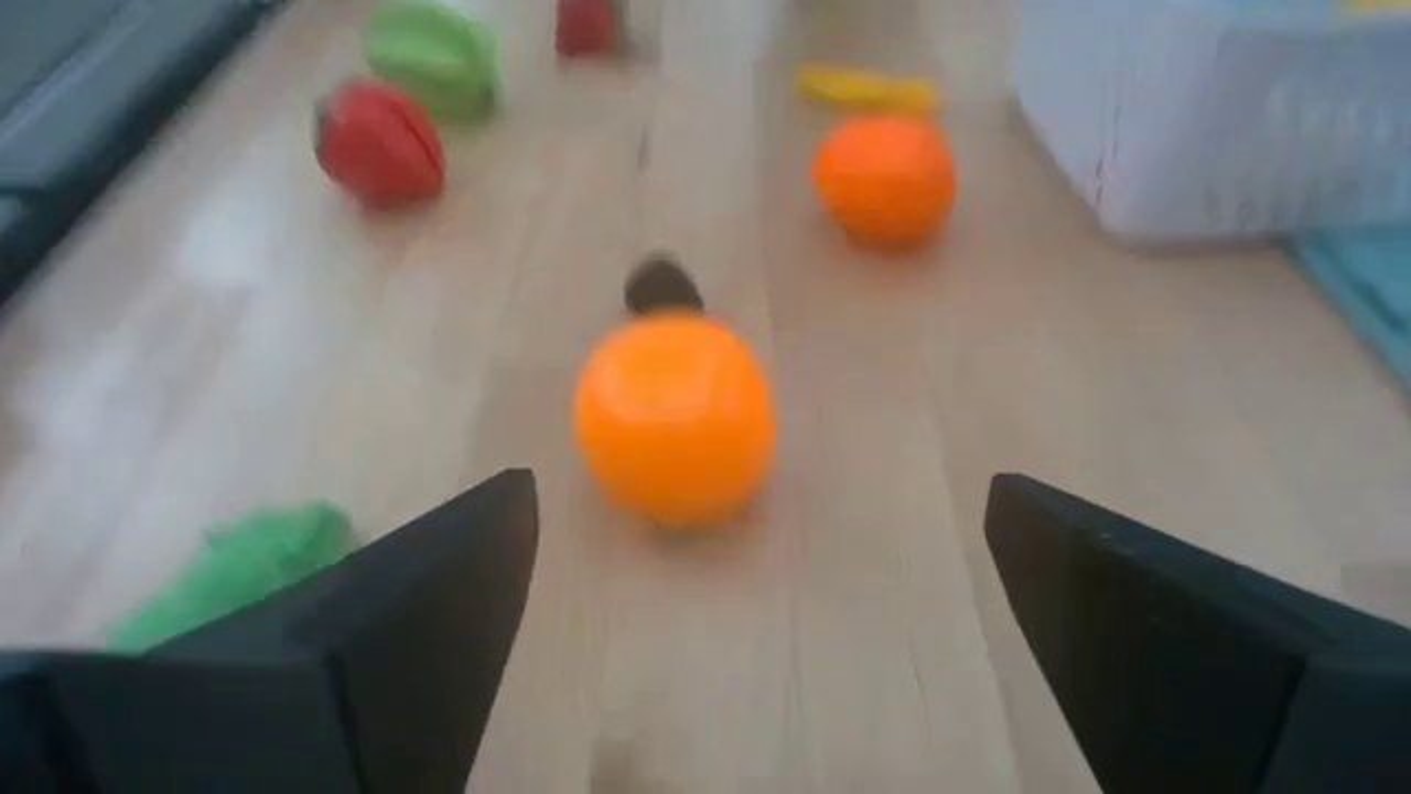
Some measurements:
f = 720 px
[request] How broad is the orange fruit located at <673, 406> in mm?
[reply] 49
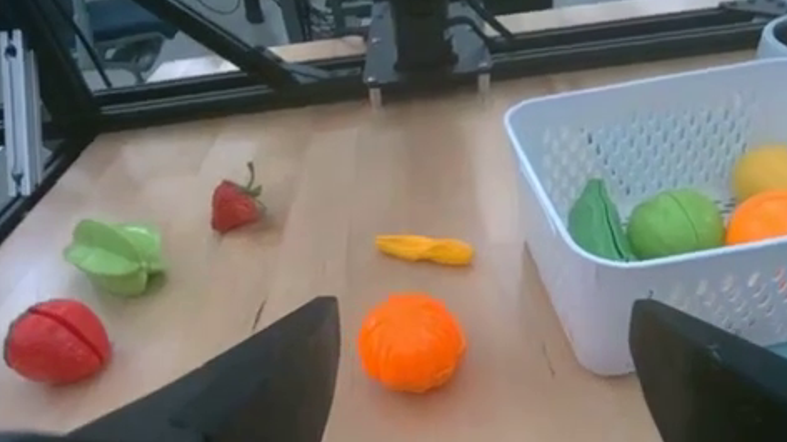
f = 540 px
[request] How broad is the orange toy fruit located at <411, 344> in mm?
[reply] 52
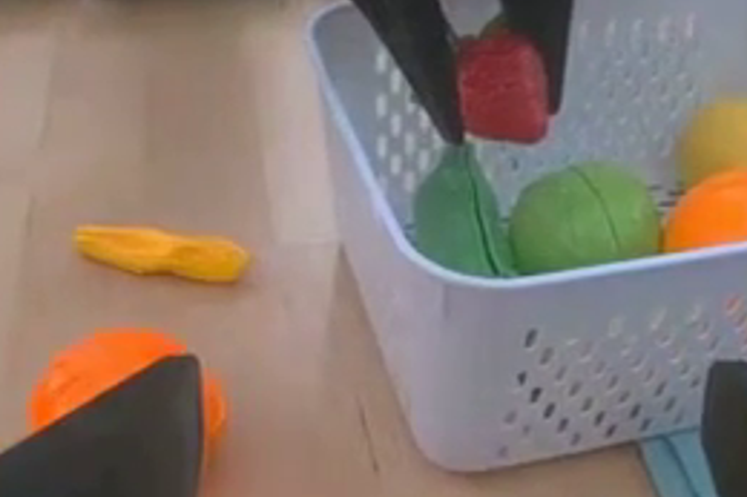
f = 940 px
[request] How broad is the strawberry located at <501, 61> in mm?
[reply] 26
